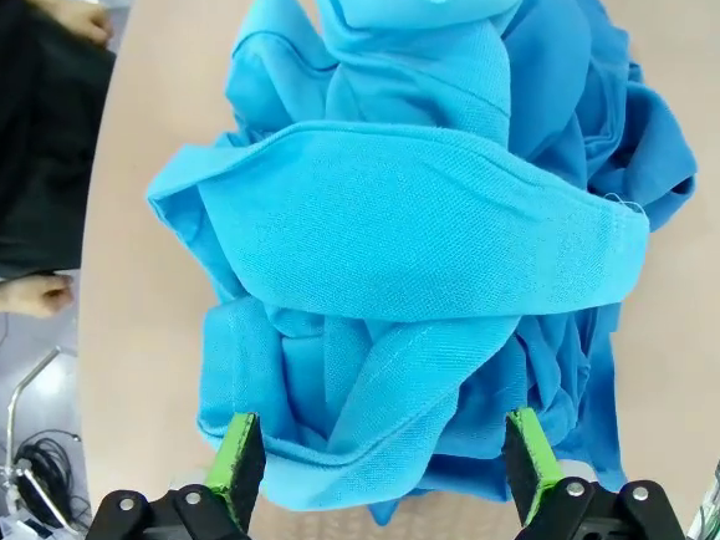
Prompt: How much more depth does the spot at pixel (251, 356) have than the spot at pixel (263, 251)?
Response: Approximately 3.4 centimeters

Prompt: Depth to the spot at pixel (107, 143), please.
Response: Approximately 33.1 centimeters

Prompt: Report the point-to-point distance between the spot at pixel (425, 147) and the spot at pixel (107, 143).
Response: Approximately 30.8 centimeters

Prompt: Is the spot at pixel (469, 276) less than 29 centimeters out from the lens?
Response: Yes

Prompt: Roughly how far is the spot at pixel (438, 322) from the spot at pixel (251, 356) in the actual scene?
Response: Approximately 9.2 centimeters

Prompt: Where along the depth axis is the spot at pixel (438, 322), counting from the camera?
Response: Approximately 15.7 centimeters

